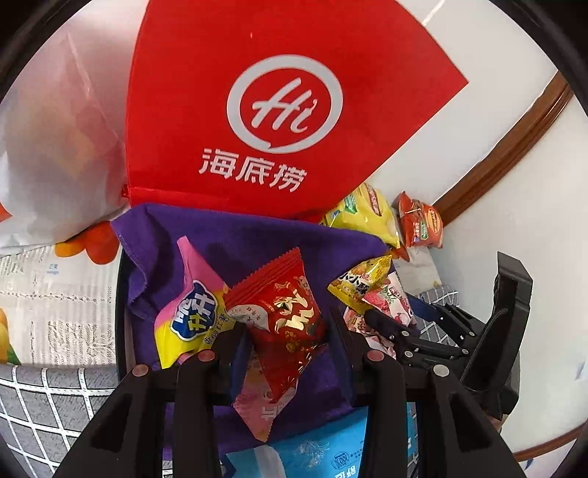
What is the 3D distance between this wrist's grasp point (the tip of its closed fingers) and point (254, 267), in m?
0.117

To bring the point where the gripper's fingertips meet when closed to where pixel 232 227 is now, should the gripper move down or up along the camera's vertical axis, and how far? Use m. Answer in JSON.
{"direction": "up", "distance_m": 0.063}

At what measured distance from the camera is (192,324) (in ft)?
0.403

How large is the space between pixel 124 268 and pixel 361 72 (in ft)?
0.748

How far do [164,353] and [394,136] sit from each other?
24.9cm

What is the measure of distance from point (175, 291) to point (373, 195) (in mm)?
334

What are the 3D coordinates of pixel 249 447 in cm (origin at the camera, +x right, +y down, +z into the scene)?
(-2.9, 13.8, 11.6)

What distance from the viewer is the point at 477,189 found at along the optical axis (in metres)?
0.437

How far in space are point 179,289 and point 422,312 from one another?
254 millimetres

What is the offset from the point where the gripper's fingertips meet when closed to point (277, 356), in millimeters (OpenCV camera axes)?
(-6, 15, -26)

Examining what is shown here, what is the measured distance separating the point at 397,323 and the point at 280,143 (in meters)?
0.182

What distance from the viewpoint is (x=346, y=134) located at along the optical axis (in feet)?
0.535

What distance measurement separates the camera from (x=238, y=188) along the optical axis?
0.198 meters

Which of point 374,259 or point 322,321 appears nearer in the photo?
point 322,321

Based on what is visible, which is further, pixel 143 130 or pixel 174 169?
pixel 174 169

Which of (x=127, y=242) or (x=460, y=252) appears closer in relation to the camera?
(x=127, y=242)

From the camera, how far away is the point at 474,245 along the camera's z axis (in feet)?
1.556

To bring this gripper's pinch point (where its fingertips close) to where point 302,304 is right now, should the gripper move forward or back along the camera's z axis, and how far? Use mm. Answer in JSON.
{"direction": "back", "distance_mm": 27}

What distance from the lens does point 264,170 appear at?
18.7 cm

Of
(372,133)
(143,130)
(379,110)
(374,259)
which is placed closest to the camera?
(143,130)

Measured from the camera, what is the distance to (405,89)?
0.393 ft

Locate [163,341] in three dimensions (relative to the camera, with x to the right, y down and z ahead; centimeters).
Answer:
(-8.4, 5.7, 12.5)

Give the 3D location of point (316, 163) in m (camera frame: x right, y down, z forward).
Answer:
(0.024, -0.082, 0.188)

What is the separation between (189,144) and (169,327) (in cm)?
13.1

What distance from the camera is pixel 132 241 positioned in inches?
6.03

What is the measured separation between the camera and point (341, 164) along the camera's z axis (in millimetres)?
194

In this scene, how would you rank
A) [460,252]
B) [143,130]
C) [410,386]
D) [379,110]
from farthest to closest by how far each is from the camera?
[460,252] → [379,110] → [143,130] → [410,386]
